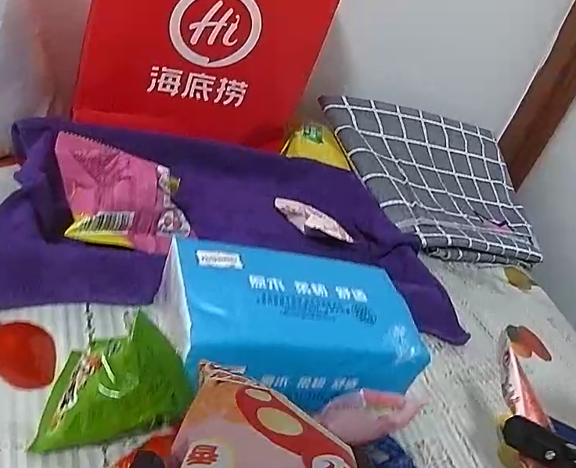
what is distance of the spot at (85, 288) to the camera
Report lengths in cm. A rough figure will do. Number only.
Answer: 28
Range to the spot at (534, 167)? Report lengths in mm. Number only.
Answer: 785
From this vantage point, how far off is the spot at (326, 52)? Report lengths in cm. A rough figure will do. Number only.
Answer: 60
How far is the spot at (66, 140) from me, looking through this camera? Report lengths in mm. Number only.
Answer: 333
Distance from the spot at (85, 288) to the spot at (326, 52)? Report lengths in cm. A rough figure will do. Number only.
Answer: 45
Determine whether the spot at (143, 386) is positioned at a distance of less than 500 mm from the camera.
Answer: yes
